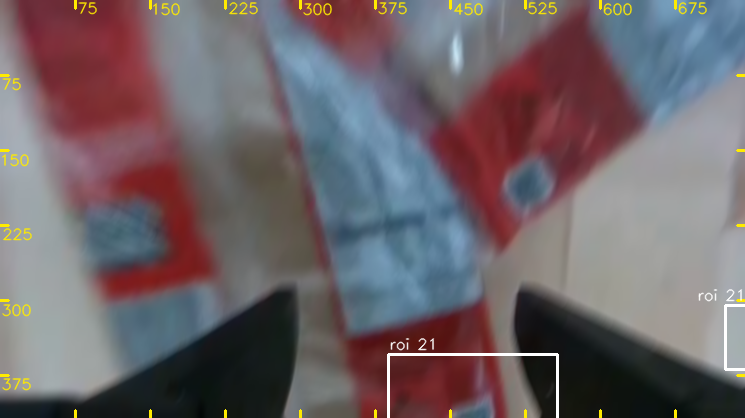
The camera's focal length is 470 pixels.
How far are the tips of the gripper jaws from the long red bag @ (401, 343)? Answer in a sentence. From the fingertips, the distance to the long red bag @ (401, 343) comes to 1.4 cm.
